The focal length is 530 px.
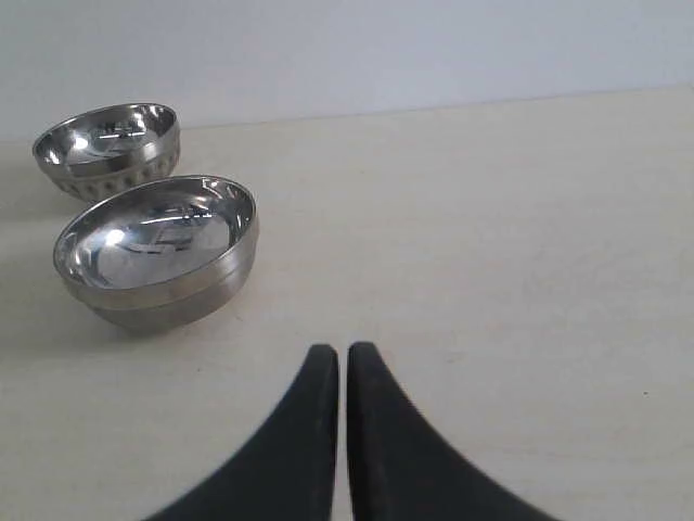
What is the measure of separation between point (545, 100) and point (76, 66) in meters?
0.56

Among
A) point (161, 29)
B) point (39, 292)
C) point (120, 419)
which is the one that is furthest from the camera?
point (161, 29)

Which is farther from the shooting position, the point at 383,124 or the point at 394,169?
the point at 383,124

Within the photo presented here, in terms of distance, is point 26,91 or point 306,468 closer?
point 306,468

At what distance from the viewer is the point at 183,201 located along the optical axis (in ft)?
1.43

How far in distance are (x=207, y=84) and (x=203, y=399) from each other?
1.445 ft

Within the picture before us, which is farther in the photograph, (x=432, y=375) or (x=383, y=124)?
(x=383, y=124)

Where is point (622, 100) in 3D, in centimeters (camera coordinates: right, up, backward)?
(32.2, 16.1, -62.8)

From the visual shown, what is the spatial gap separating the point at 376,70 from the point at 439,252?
305mm

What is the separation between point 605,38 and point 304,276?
466mm

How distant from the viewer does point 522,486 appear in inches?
10.51

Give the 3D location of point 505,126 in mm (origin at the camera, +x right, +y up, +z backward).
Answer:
(179, 126, -601)

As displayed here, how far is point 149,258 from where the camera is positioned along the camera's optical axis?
0.41 meters

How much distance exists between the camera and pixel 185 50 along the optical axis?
62.8cm

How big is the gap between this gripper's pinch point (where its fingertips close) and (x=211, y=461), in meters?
0.21

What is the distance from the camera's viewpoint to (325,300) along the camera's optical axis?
0.39 meters

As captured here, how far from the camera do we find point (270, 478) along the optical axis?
2.70 inches

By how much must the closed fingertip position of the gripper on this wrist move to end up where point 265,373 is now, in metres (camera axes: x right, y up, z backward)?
(-0.051, -0.054, -0.221)

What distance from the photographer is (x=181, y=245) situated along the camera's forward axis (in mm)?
426

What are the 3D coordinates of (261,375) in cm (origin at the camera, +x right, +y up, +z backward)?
(-5.3, -8.7, -34.1)

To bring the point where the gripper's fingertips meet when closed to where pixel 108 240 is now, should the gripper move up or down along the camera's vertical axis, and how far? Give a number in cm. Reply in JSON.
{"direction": "up", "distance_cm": 3.1}

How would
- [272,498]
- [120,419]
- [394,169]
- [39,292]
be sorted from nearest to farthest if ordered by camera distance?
[272,498] → [120,419] → [39,292] → [394,169]

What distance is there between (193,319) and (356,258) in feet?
0.44

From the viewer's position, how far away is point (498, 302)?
37.4 cm

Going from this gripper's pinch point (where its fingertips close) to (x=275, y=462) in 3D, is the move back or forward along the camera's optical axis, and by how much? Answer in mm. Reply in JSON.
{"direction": "back", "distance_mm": 48}

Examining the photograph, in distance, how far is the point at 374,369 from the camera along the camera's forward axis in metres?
0.10

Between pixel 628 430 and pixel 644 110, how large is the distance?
438 mm
